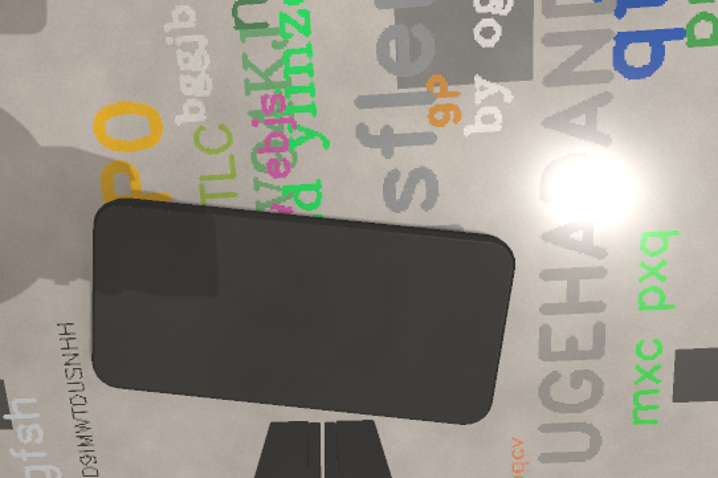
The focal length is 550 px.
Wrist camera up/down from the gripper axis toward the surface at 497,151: Up
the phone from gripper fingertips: 10 centimetres
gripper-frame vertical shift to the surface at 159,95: 7 centimetres up
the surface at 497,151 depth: 20 centimetres
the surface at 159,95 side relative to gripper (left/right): Left
